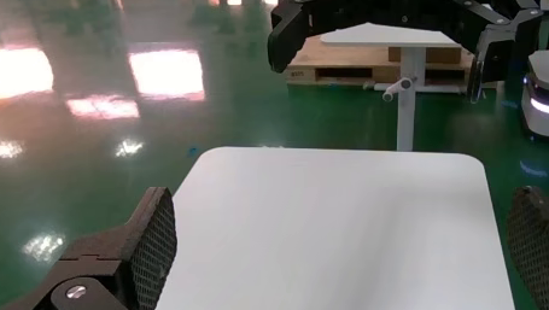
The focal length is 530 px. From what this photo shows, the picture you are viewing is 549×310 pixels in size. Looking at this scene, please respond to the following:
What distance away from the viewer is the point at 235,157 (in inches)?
39.52

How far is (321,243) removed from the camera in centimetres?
80.8

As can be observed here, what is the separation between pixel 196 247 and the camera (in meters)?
0.79

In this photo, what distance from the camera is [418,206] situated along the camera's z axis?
88.5 cm

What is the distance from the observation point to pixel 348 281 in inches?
29.16

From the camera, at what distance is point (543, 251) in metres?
0.13

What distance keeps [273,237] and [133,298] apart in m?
0.70

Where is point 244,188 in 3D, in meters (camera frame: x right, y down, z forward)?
(-0.052, 0.060, 0.923)

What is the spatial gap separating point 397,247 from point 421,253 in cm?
3.7

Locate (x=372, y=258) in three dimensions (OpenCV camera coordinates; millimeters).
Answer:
(148, 157, 781)

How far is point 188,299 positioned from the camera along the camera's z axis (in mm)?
709

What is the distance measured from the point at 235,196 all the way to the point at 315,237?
167mm

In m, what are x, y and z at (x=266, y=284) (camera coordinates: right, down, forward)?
(-0.011, 0.182, 0.737)

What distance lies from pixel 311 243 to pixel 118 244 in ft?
2.28

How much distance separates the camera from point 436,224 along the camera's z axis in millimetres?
845

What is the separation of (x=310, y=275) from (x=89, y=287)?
663mm

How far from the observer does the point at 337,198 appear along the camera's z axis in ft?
2.96
